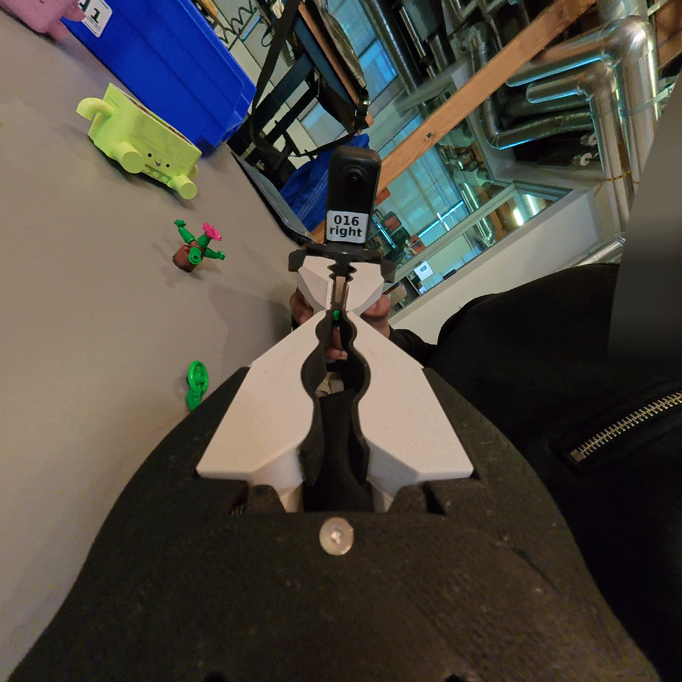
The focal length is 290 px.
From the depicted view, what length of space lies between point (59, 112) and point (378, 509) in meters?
0.35

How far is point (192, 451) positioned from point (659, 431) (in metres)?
0.23

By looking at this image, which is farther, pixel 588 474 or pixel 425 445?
pixel 588 474

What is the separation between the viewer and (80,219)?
0.17m

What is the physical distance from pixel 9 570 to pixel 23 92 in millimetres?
277

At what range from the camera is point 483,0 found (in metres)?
2.82

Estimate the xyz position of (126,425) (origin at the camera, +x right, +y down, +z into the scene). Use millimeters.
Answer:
(-92, 36, 122)

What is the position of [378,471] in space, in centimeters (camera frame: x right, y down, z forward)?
(0.9, 3.2, 7.0)

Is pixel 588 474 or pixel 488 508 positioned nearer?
pixel 488 508

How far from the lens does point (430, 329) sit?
10.623 feet

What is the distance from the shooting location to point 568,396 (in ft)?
0.66

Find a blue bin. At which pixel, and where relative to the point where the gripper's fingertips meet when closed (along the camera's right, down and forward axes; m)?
(166, 66), offset (-0.189, -0.282, 0.157)

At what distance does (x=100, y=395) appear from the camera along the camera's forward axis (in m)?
0.12

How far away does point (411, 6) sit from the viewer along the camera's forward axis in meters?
3.74

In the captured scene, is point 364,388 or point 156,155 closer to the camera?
point 364,388

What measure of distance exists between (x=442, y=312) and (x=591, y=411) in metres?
3.12

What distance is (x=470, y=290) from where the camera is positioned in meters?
3.00

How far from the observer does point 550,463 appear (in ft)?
0.60

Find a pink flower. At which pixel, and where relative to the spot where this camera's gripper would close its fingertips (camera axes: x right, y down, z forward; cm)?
(212,232), offset (-9.2, -6.4, 5.3)
